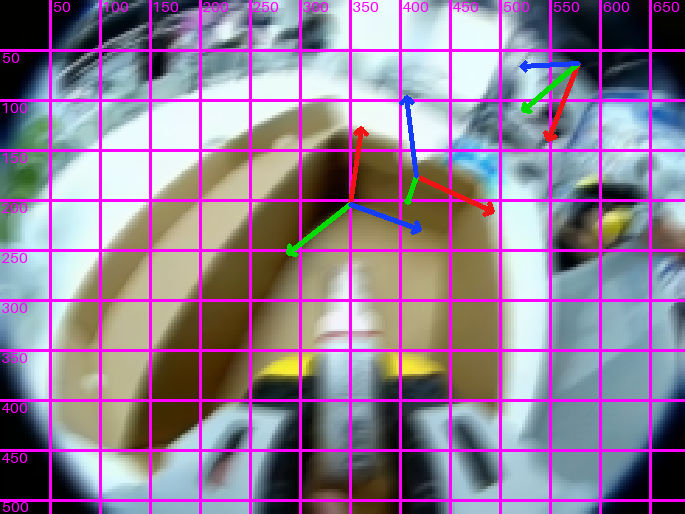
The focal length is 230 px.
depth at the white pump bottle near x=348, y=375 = 10 cm
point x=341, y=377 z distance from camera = 9 cm
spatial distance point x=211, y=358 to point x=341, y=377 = 8 cm
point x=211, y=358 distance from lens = 11 cm
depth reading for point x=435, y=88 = 158 cm
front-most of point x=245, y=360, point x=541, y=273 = point x=245, y=360
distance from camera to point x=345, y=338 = 11 cm
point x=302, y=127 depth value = 21 cm
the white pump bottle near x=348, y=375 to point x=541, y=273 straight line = 37 cm
